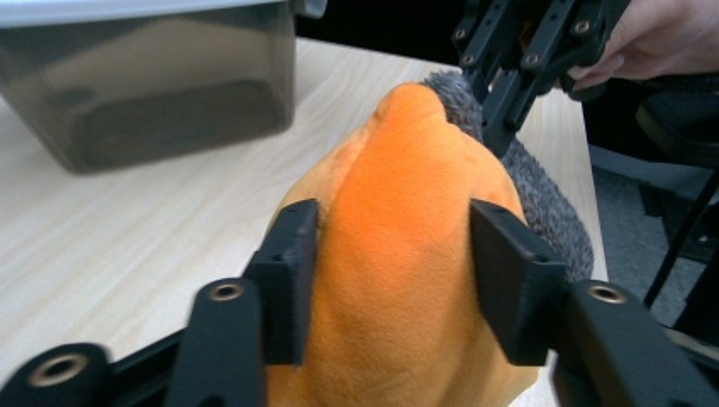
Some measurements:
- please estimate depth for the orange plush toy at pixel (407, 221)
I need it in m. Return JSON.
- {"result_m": 0.092}
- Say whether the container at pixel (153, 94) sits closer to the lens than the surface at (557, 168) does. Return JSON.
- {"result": true}
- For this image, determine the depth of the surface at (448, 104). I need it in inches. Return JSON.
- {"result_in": 6.0}
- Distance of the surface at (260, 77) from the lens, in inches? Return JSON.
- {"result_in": 11.9}
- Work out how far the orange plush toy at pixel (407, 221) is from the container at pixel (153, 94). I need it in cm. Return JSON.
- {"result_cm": 26.0}
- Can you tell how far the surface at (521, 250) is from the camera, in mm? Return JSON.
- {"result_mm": 72}
